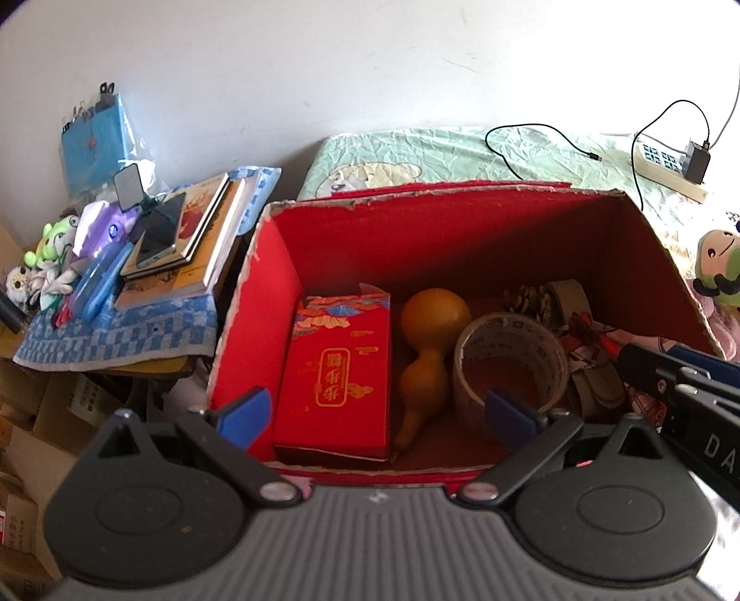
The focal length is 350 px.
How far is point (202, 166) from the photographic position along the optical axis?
0.643 m

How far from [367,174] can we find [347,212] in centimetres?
27.9

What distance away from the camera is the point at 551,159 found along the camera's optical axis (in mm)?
488

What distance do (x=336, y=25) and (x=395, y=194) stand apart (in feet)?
1.473

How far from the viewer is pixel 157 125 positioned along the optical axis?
1.792 feet

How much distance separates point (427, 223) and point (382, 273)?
64 mm

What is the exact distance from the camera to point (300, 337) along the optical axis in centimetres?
27.1

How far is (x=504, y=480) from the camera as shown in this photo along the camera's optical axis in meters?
0.063

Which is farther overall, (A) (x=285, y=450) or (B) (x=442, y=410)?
(B) (x=442, y=410)

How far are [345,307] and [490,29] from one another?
1.759ft

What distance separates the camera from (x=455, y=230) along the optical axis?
0.262 metres

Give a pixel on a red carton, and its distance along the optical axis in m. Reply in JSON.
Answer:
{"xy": [340, 370], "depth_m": 0.249}

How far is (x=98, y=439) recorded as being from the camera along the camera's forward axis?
0.063 meters

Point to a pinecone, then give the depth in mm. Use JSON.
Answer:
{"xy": [527, 298], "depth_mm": 264}

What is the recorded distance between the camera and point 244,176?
1.882 ft

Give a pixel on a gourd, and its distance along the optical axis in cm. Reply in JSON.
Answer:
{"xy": [428, 342], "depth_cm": 26.1}

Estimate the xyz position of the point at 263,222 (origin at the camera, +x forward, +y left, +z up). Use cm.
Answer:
(23.4, 8.6, 6.2)

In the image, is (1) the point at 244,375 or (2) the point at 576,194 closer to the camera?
(1) the point at 244,375

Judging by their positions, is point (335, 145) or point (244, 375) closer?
point (244, 375)

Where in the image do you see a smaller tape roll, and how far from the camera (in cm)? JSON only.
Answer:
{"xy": [566, 296], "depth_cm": 27.6}

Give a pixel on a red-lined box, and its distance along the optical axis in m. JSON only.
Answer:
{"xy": [273, 296], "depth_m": 0.247}

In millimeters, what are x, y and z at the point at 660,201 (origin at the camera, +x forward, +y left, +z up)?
(407, -453, 174)
